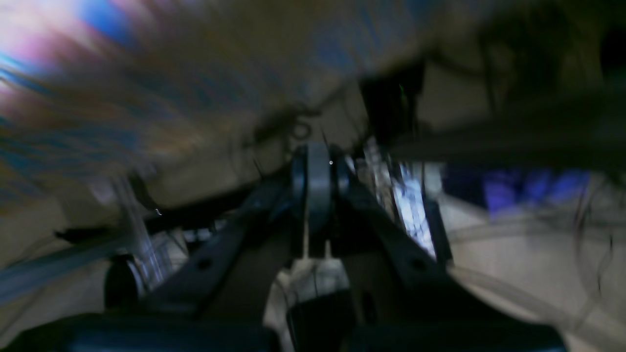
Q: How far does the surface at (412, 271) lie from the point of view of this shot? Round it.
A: 6 cm
